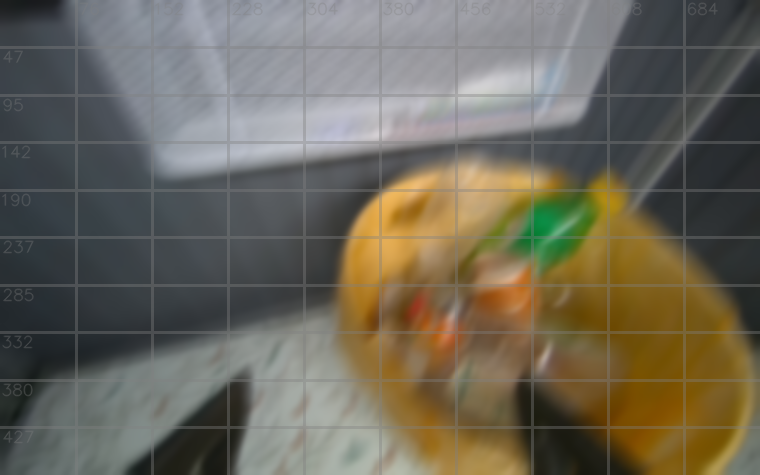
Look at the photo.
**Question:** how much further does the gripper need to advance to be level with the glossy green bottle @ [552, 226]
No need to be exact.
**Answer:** 16 centimetres

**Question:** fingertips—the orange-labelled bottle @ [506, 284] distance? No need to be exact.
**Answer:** 19 centimetres

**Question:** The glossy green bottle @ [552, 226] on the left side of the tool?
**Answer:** no

